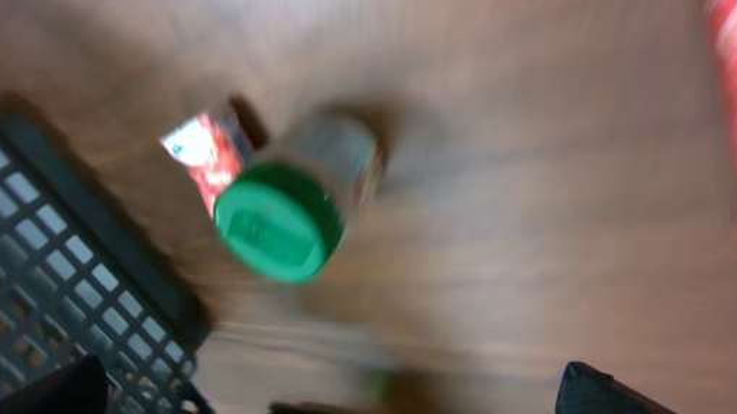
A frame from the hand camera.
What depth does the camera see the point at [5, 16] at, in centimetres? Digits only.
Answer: 33.8
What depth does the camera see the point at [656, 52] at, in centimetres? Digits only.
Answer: 20.2
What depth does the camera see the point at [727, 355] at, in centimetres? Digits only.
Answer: 28.2
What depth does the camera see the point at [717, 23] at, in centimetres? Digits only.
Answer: 18.4
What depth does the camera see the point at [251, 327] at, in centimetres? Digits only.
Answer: 48.3
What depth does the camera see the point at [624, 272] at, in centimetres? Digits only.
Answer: 27.4
